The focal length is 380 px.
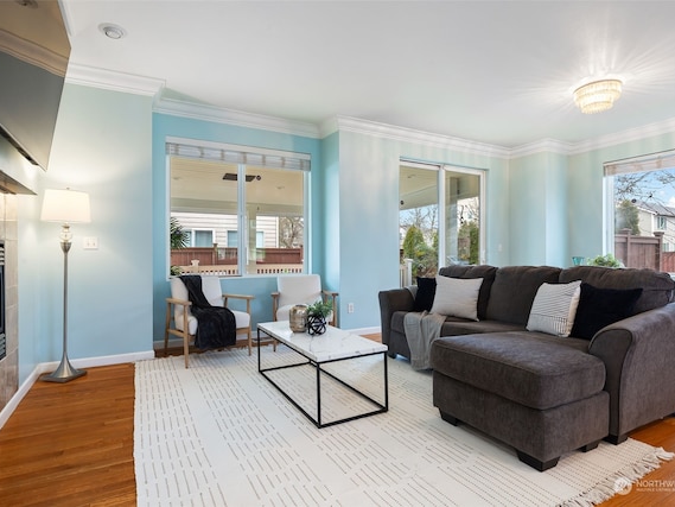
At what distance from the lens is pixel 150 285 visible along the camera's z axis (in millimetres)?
3553

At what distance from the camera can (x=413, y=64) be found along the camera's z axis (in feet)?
10.8

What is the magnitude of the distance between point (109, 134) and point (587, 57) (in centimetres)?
414

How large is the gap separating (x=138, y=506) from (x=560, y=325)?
2.56 meters

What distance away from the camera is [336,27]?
2744 millimetres

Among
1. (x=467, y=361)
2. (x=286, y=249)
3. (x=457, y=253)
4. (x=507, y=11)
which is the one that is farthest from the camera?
(x=457, y=253)

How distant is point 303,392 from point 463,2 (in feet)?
9.29

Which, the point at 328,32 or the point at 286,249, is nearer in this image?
the point at 328,32

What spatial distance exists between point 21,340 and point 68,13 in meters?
2.28

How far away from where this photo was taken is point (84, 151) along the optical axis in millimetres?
3288

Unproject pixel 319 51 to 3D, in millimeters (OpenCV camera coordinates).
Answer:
(-146, -1609, 3057)

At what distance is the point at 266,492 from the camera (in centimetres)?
165

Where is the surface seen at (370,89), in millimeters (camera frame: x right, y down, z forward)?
(322, -1617, 3805)

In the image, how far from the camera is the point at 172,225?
4.16 metres

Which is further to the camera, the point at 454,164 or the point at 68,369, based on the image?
the point at 454,164

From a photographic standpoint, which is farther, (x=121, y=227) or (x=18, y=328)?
(x=121, y=227)

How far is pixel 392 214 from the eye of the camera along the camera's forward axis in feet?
16.5

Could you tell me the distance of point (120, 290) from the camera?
11.3 ft

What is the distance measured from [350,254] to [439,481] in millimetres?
3123

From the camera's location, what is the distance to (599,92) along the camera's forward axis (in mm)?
3552

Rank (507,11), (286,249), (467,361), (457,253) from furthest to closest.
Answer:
(457,253)
(286,249)
(507,11)
(467,361)

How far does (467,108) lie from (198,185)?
3177 mm

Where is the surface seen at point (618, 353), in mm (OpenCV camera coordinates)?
(1396, 496, 1968)
